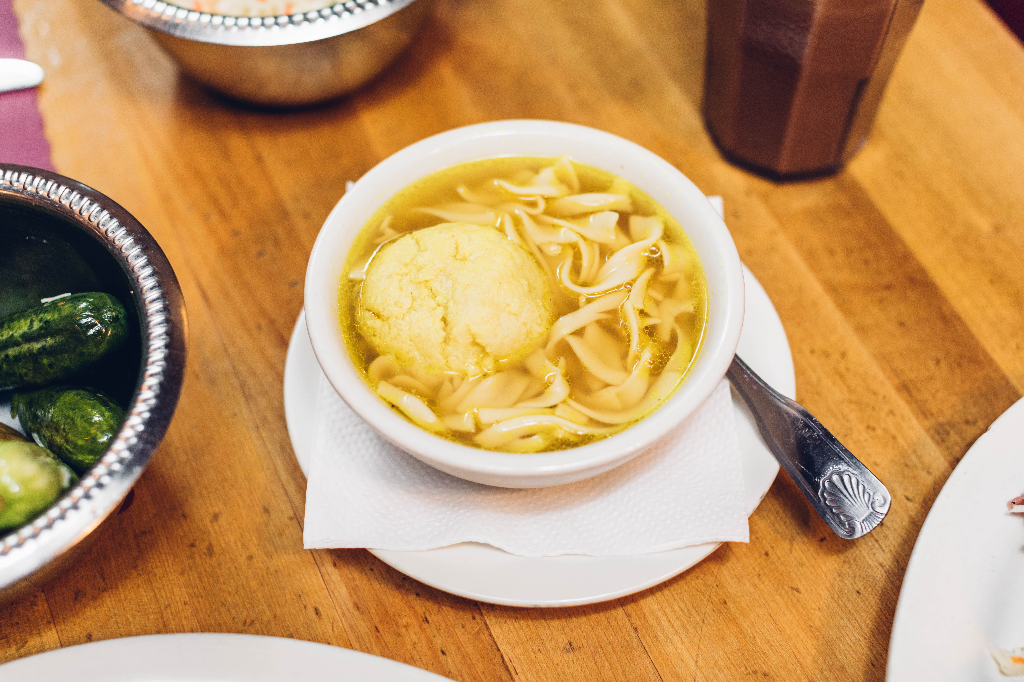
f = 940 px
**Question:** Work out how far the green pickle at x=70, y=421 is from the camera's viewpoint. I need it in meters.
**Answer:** 0.276

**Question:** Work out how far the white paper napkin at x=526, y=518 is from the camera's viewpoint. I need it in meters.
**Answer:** 0.293

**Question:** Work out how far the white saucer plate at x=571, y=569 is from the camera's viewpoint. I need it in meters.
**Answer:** 0.285

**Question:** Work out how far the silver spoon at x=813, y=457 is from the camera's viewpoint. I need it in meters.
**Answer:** 0.294

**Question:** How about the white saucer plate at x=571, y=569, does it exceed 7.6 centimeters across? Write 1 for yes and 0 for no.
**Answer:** 1

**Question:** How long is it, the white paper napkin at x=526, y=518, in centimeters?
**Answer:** 13.5

